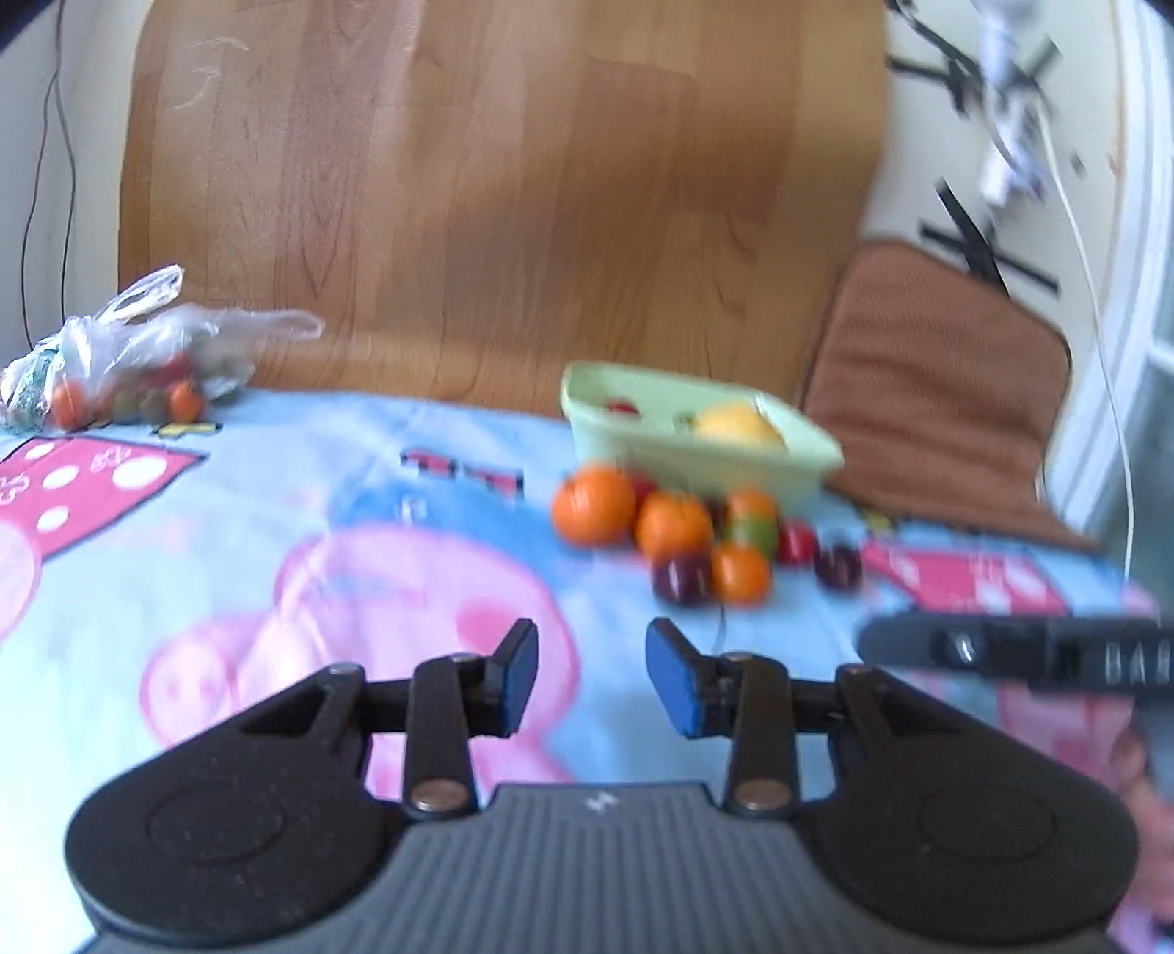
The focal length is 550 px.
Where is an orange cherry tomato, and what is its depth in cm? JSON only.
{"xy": [739, 568], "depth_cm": 22.7}
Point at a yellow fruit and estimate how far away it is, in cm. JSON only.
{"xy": [735, 422], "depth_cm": 30.6}
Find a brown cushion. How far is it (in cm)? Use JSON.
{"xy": [939, 385], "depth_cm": 46.0}
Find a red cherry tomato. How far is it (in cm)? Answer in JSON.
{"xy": [797, 538], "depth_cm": 26.3}
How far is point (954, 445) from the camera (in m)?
0.488
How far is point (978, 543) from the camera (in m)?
0.345
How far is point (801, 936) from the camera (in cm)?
3.6
